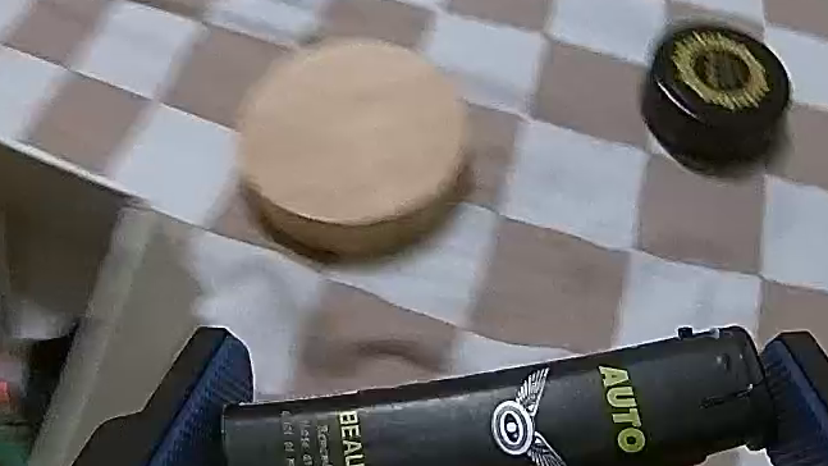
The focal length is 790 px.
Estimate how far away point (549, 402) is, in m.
0.096
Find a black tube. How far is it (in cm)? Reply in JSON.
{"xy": [559, 428], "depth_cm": 9.5}
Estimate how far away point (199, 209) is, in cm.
23.2
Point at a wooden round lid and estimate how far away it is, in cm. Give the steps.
Position in the image: (353, 138)
Edges: (239, 147), (466, 147)
Apparent size = 466 - 239 = 227 px
Real size ~ 6.9 cm
Depth = focal length * real size / apparent size = 790 * 6.9 / 227 = 24.0 cm
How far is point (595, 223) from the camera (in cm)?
24.3
